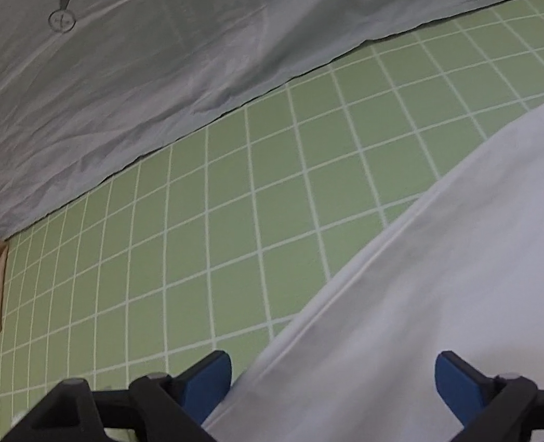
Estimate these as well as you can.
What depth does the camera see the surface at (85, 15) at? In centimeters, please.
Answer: 26.6 centimeters
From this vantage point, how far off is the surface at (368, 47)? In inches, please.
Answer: 11.4 inches
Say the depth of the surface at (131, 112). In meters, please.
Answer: 0.349 meters
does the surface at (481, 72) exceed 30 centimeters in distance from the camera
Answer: No
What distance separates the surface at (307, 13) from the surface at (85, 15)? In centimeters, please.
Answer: 18.5 centimeters
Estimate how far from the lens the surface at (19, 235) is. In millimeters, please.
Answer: 426 millimeters
